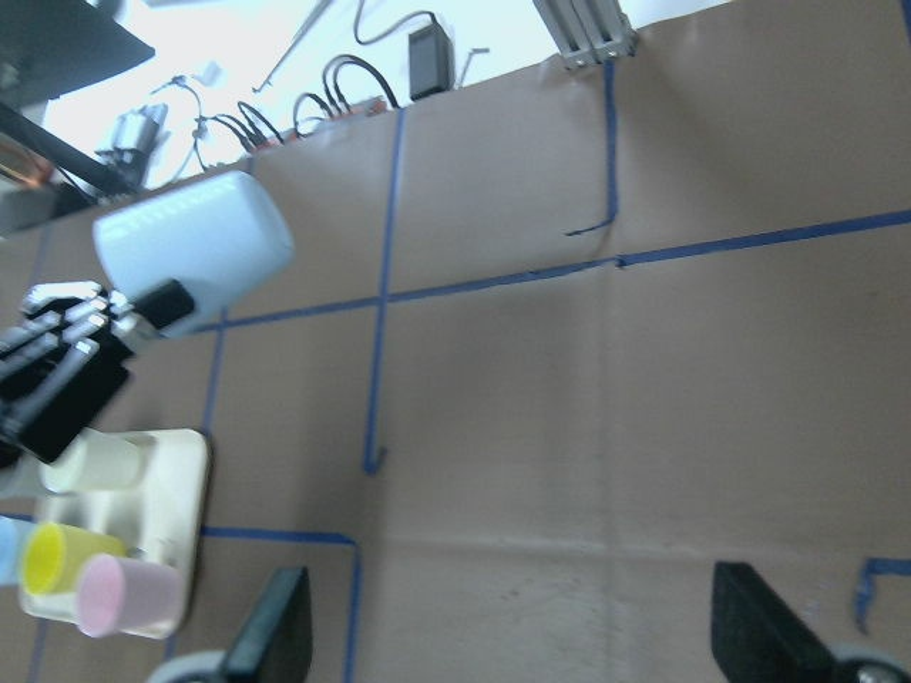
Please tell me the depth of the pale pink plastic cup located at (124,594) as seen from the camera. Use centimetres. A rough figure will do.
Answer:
64 centimetres
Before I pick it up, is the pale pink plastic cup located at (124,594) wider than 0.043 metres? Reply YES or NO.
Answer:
YES
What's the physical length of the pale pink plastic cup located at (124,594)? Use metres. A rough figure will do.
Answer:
0.10 metres
